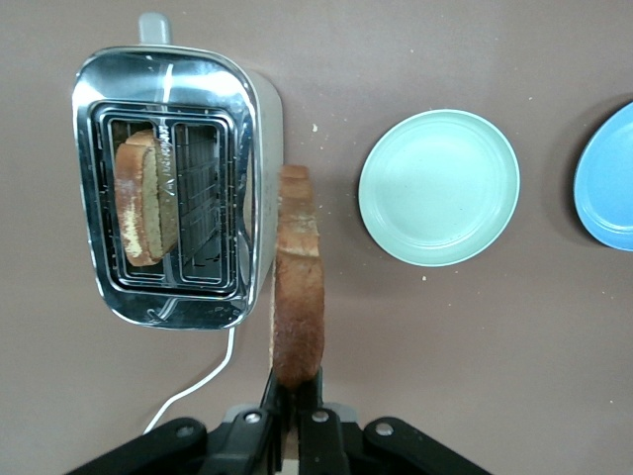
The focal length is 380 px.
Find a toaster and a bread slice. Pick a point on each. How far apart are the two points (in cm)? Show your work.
Toaster: pixel (210, 111), depth ~ 30.1 cm
Bread slice: pixel (143, 160), depth ~ 28.5 cm
Offset across the image ~ 6.2 cm
Depth offset = 30.1 - 28.5 = 1.6 cm
Straight-line distance = sqrt(offset across the image**2 + depth offset**2) = sqrt(6.2**2 + 1.6**2) = 6.4 cm
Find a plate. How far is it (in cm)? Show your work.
Position in the image: (438, 188)
Edge pixels: (359, 188), (518, 188)
Size in the image = 518 - 359 = 159 px
True size ~ 19.8 cm
Distance = focal length * true size / size in the image = 380 * 19.8 / 159 = 47.3 cm
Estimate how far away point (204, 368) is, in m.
0.601
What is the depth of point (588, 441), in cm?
63.2
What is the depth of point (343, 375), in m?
0.599
